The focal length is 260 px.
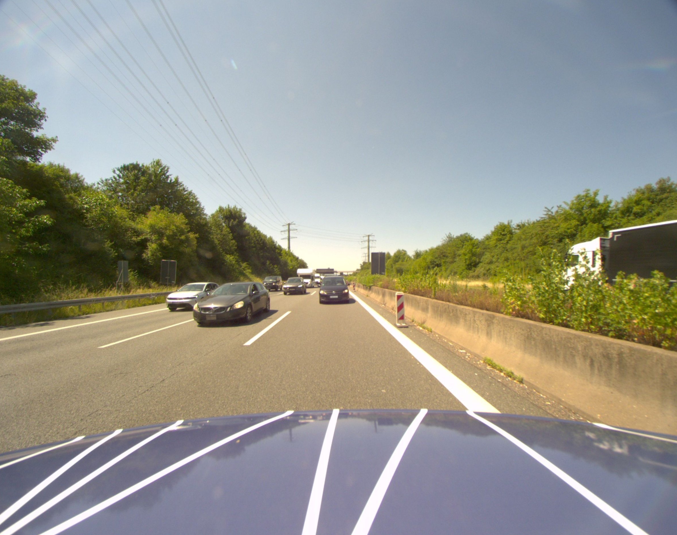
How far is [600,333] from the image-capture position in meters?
2.74

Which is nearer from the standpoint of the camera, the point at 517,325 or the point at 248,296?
the point at 517,325

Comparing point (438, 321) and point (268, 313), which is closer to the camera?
point (438, 321)

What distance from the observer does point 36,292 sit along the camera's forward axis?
46.9ft

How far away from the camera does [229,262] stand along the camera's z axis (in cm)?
4206

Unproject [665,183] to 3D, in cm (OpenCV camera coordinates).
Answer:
(3955, -1010, 3236)

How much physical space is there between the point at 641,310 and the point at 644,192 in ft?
162

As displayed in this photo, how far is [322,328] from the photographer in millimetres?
8328

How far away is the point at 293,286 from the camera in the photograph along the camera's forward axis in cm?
2395

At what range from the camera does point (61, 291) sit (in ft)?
50.1

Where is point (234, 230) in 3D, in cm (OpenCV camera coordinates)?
(-2418, -846, 6090)

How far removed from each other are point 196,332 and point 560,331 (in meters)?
8.96

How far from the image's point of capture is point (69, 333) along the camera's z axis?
864 centimetres

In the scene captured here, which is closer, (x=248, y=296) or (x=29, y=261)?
(x=248, y=296)

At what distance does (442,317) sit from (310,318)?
18.4ft

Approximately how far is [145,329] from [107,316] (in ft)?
20.7

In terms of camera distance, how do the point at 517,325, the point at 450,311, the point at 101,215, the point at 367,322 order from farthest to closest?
the point at 101,215
the point at 367,322
the point at 450,311
the point at 517,325

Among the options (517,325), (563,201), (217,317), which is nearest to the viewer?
(517,325)

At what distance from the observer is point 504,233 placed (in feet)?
147

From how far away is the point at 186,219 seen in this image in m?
28.6

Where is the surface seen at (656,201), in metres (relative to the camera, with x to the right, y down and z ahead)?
(38.22, -7.87, 32.01)

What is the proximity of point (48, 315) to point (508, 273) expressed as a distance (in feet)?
146

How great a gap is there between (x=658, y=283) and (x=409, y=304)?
11919 millimetres
